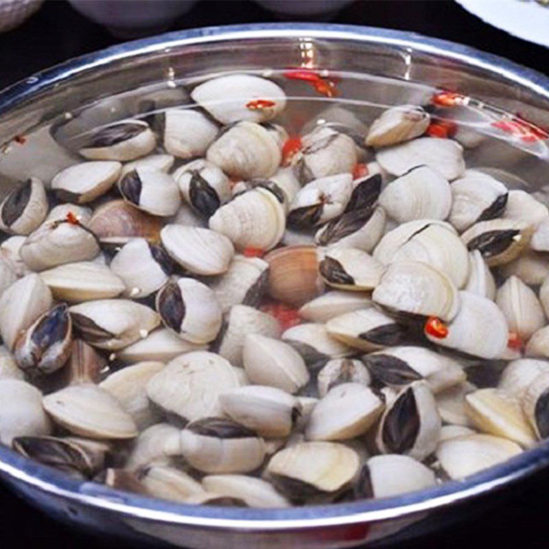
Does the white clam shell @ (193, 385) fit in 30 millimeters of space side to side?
Nope.
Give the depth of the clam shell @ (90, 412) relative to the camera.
81.1 centimeters.
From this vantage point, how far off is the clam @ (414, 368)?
82.6 centimeters.
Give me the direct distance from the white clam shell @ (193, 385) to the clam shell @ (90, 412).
4.9 centimeters.
